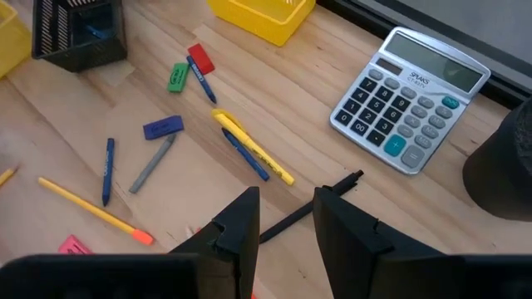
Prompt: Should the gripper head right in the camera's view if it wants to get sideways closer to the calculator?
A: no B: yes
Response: B

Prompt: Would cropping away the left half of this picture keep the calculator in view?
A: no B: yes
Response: B

